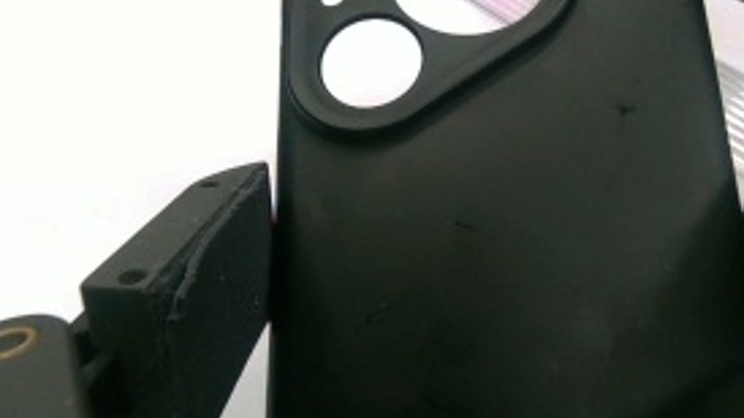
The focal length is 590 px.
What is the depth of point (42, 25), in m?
0.289
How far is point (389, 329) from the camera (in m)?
0.091
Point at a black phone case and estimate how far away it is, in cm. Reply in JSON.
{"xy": [519, 367], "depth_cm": 8.8}
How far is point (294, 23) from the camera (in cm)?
10.1
